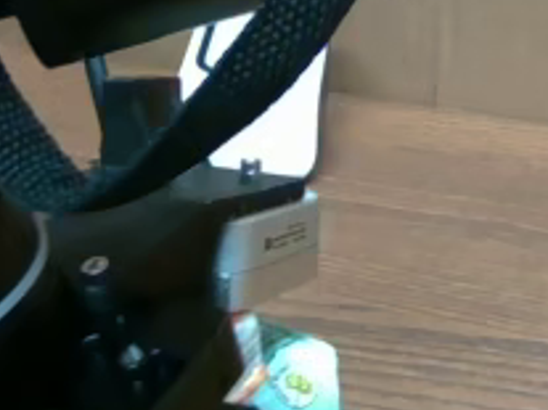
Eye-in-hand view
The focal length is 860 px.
Work out how far the point at column 472, row 305 is from the camera's viewpoint. (in millimeters) Reply in plain English.
The camera sees the point at column 472, row 305 at a depth of 427 mm.
Of the point at column 501, row 38 and the point at column 93, row 17, which is a longer way from the camera? Reply in plain English.
Between the point at column 501, row 38 and the point at column 93, row 17, the one lying at greater depth is the point at column 501, row 38.
Depth to the point at column 533, row 297, please. (in millimeters) Reply in plain English.
The point at column 533, row 297 has a depth from the camera of 429 mm.
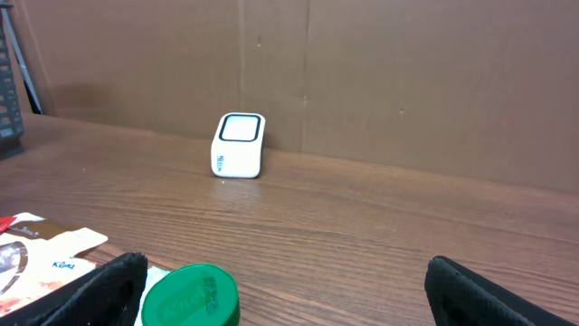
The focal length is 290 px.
Work out how far the point at column 63, row 244 is from the camera's viewpoint. (in millimeters) Reply in plain English.
The camera sees the point at column 63, row 244 at a depth of 343 mm.
Of the point at column 71, row 264 and the point at column 527, row 305, which is a longer way from the camera? Reply in plain English.
Between the point at column 71, row 264 and the point at column 527, row 305, the one lying at greater depth is the point at column 71, row 264.
Depth to the point at column 148, row 257, please. (in millimeters) Reply in plain English.
The point at column 148, row 257 has a depth from the camera of 352 mm.
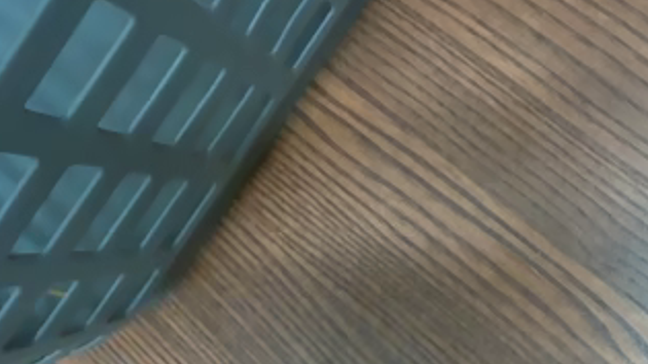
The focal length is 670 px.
Work out how far the point at column 533, row 17 is from the camera's viewpoint. (in millimeters) Reply in plain English.
The camera sees the point at column 533, row 17 at a depth of 255 mm.
Depth to the point at column 500, row 196, please. (in millimeters) Reply in plain English.
The point at column 500, row 196 has a depth from the camera of 250 mm.
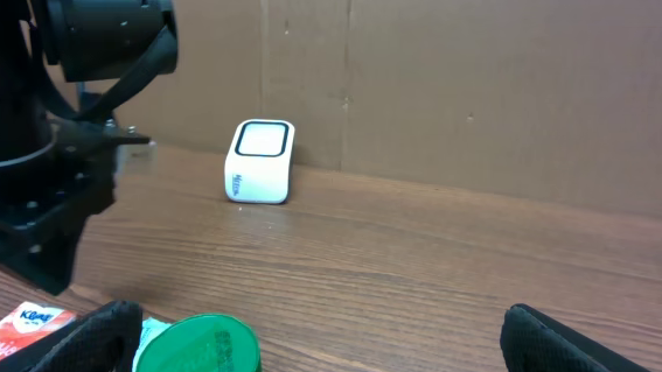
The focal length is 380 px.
Work out how far the point at column 613, row 188 is from the camera's viewpoint. (in millimeters) Reply in plain English.
The camera sees the point at column 613, row 188 at a depth of 547 mm.
Depth to the point at column 41, row 169, please. (in millimeters) Reply in plain English.
The point at column 41, row 169 has a depth from the camera of 208 mm.
